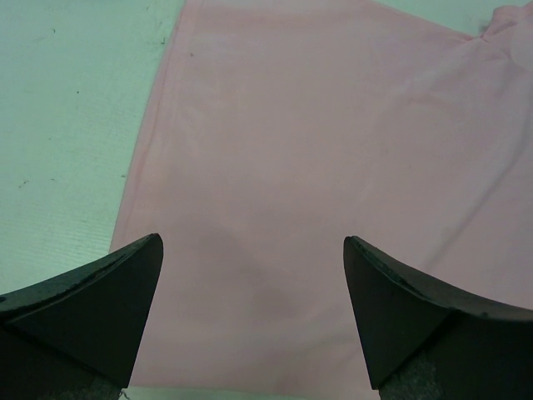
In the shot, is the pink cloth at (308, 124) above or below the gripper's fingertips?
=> above
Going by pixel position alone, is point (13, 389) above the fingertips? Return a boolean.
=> false
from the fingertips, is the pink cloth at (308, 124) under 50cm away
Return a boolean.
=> true
